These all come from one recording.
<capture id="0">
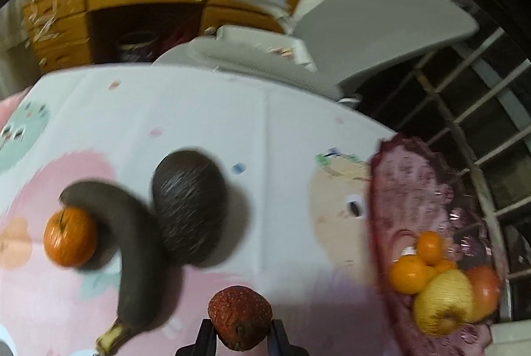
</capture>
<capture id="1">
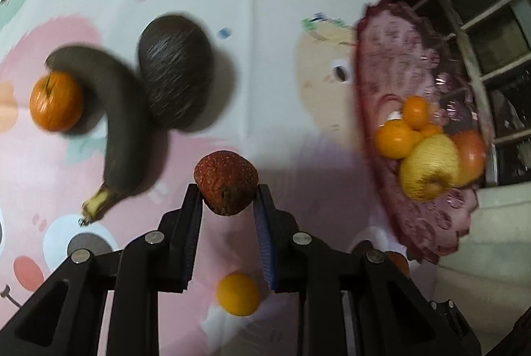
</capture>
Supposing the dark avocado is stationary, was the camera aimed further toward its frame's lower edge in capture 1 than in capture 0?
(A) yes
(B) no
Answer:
A
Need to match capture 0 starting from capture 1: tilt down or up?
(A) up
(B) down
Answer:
A
